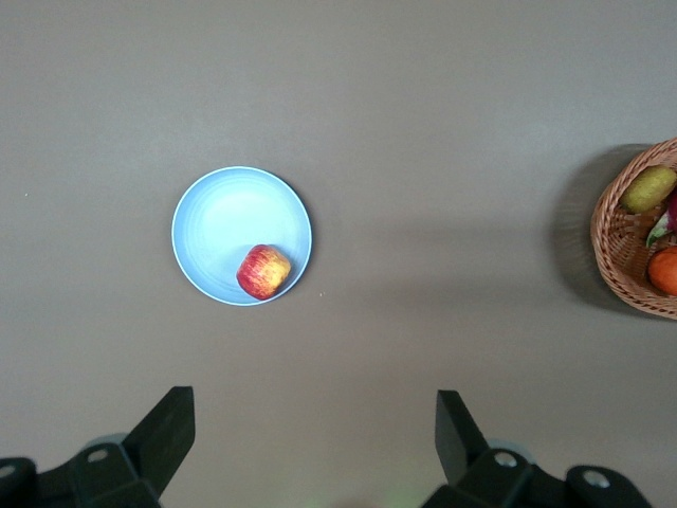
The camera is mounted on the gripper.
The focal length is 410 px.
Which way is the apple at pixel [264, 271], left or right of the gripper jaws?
Left.
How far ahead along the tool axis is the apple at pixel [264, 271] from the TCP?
0.378 m.
